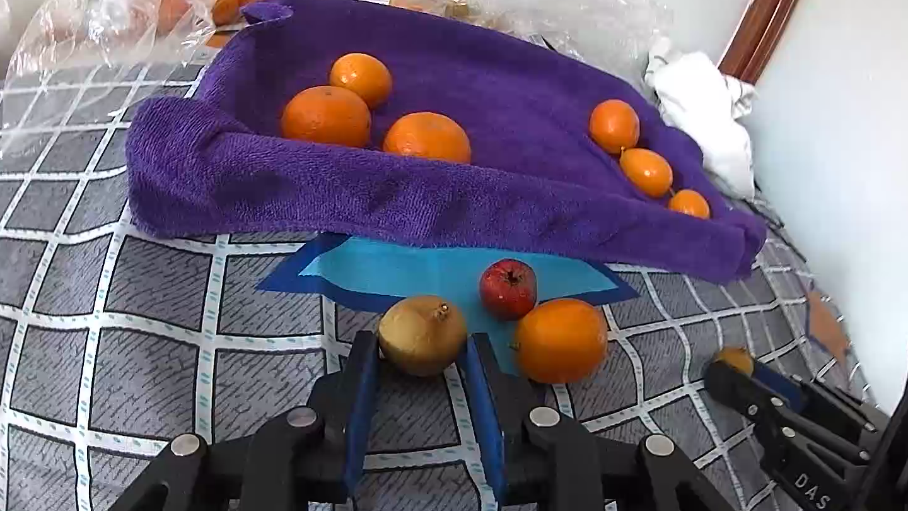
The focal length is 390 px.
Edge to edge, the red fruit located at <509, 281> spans 22 millimeters.
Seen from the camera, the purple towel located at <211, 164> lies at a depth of 113 millimeters.
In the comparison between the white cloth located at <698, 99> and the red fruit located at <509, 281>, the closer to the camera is the red fruit.
